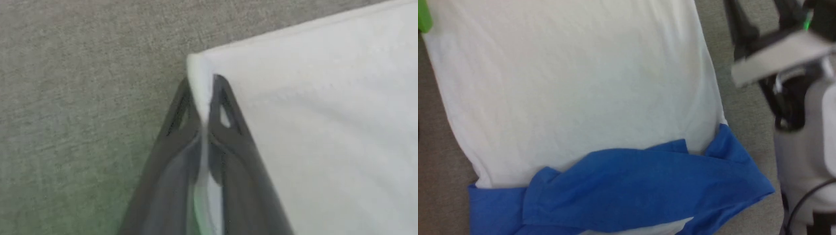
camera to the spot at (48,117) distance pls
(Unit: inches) 4.0
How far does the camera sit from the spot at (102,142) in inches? 3.9
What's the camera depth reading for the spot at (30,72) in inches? 4.1
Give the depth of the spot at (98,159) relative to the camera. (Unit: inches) 3.9
